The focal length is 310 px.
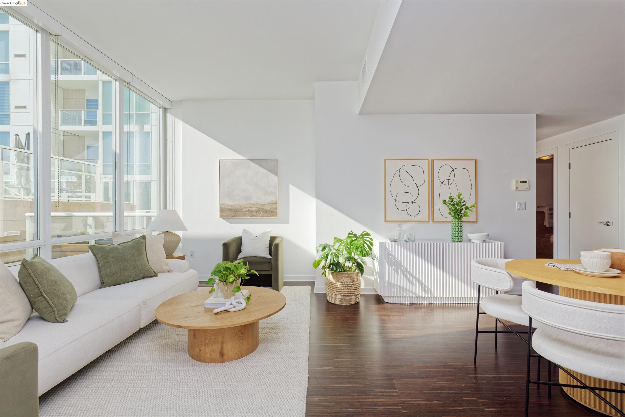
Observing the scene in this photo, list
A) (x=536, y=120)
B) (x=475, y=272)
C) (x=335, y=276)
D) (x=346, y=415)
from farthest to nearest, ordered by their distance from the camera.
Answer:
(x=536, y=120), (x=335, y=276), (x=475, y=272), (x=346, y=415)

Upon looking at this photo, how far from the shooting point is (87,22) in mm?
3008

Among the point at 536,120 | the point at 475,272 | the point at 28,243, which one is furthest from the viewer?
the point at 536,120

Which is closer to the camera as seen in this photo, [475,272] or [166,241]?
[475,272]

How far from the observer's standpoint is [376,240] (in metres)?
4.32

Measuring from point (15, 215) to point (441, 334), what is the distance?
403cm

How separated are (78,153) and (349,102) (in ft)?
11.0

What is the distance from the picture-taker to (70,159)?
10.9 feet

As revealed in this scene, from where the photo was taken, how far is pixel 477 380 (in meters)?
2.15

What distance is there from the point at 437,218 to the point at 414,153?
973mm

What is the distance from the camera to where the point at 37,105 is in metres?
2.94

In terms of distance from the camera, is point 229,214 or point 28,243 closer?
point 28,243

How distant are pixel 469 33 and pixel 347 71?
6.52 ft

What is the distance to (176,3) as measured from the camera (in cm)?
266

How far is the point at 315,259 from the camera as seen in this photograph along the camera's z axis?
4.96 m

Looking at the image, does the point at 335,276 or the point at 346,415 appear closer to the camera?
the point at 346,415

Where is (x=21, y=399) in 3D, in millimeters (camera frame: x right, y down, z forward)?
(-1197, 784, 1269)

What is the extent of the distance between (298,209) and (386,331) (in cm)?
255

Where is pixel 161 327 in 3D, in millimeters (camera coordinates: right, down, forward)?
(-1493, 1181, 3055)

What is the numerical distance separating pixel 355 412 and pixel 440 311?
2182 mm

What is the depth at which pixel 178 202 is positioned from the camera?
5.12m

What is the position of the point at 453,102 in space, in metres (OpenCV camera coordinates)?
(1.73, -1.30, 3.80)

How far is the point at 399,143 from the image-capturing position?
14.2 feet
